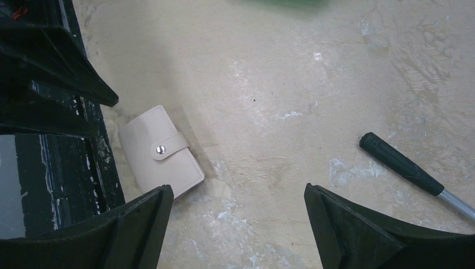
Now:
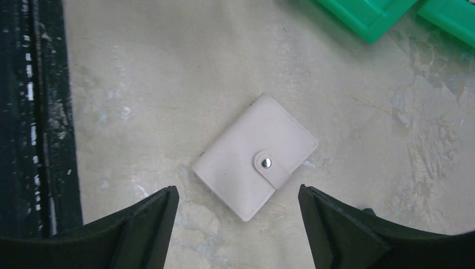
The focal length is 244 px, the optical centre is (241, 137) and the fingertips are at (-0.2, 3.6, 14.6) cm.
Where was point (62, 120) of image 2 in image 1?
[106, 149]
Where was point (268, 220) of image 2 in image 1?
[273, 174]
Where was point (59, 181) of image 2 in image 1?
[111, 194]
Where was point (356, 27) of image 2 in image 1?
out of view
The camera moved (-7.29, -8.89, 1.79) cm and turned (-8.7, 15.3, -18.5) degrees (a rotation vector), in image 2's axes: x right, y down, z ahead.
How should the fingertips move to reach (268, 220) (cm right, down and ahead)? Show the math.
Match in image 1: (273, 174)
Lens distortion: small
With the camera's turn undone = (273, 174) rotated by (8.7, -15.3, 18.5) degrees = (201, 135)
Parallax in y = 135 − 220 = -85 px
Pixels from centre = 135 − 137 = -2 px
Depth = (focal length × move down − pixels from centre × move ahead) / parallax = (244 × (-8.89) − (-2) × 1.79) / (-85) = (-2169.16 − (-3.58)) / (-85) = -2165.58 / (-85) = 25.5 cm
Right of the camera = (x − centre x) × depth / focal length = (268 − 241) × 25.5 / 244 = 2.8 cm
Down from the camera = (y − centre y) × depth / focal length = (220 − 137) × 25.5 / 244 = 8.7 cm
From the fingertips = (right, down, depth) − fingertips = (2.8, 8.7, 25.5) − (-0.2, 3.6, 14.6) = (3.0, 5.1, 10.9) cm
Is that point where the fingertips would close? no
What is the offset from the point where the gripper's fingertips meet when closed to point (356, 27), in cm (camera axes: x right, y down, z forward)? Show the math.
Match in image 1: out of view, so can't triangulate
Estimated depth ≈ 25.2 cm
Right of the camera ≈ 12.0 cm
Down from the camera ≈ -11.5 cm
From the fingertips = (right, down, depth) − fingertips = (12.0, -11.5, 25.2) − (-0.2, 3.6, 14.6) = (12.2, -15.1, 10.6) cm
Is that point where the fingertips would close? no
